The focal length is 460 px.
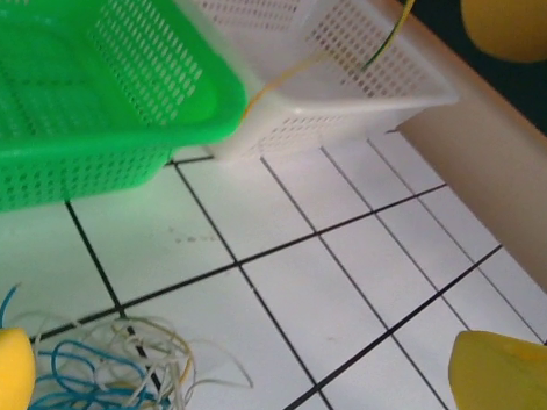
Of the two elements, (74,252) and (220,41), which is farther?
(220,41)

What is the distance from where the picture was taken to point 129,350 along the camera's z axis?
0.26m

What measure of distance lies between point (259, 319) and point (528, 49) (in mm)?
521

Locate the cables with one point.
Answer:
(114,398)

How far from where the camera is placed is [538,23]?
595mm

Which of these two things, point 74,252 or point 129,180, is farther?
point 129,180

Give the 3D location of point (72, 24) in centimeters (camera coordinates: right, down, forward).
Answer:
(-17.8, -15.9, 38.5)

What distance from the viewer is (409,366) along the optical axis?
1.225 feet

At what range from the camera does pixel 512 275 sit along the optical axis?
56.3 centimetres

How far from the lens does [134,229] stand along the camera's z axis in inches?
12.19

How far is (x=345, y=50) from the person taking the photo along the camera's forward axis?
614mm

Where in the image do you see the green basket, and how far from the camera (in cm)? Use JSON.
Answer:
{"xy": [38, 79], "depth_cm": 34.0}

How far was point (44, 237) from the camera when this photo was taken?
27.0 centimetres

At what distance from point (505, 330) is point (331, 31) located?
41.5 centimetres

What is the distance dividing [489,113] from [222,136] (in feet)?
1.65

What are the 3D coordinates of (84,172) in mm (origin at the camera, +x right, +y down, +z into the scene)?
(-107, -18, 251)

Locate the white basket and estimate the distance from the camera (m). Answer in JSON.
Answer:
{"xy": [329, 43], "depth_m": 0.625}

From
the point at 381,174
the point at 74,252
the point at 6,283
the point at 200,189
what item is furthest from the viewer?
the point at 381,174

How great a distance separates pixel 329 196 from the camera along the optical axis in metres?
0.46

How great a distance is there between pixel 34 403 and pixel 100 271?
0.08 meters

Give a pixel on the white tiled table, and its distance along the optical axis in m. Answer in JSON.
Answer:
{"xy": [352, 289], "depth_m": 0.393}
